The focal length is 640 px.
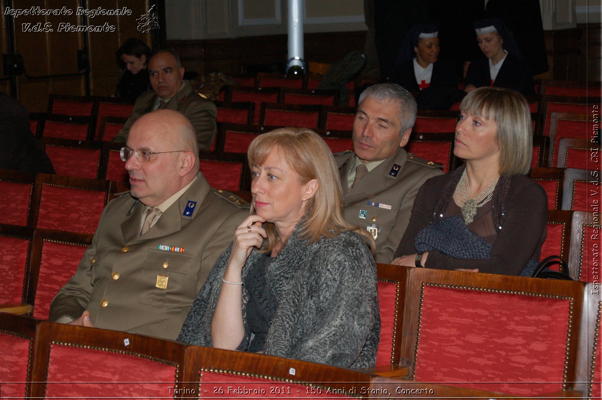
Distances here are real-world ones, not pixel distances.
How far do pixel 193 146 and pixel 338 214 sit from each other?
2.63 ft

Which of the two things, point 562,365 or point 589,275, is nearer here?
point 562,365

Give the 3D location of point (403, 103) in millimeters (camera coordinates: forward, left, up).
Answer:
(2846, -458, 428)

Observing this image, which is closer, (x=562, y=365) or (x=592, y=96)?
(x=562, y=365)

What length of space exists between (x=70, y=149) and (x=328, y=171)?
263 cm

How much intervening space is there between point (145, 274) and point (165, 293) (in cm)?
10

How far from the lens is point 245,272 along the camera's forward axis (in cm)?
190

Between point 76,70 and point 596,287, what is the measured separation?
8.10m

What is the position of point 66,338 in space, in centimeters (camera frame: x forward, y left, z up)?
(150, 55, -32)

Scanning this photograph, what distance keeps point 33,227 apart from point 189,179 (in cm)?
75

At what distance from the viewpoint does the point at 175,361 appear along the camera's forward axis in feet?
4.48

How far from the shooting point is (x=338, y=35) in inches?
400

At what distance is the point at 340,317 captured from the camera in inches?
63.9

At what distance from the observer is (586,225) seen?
2305 millimetres

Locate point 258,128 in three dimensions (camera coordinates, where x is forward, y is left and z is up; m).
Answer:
(4.02, 0.27, 0.45)

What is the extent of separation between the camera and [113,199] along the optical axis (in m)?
2.52

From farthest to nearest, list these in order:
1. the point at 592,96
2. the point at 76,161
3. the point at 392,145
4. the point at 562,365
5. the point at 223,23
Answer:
the point at 223,23, the point at 592,96, the point at 76,161, the point at 392,145, the point at 562,365

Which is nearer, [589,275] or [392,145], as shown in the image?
[589,275]

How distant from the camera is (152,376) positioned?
1402 mm

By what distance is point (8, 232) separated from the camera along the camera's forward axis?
2.51 meters

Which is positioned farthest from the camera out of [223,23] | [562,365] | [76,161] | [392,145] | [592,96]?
[223,23]

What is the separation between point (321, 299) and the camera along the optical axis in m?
1.67

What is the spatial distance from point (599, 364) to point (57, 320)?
173 centimetres
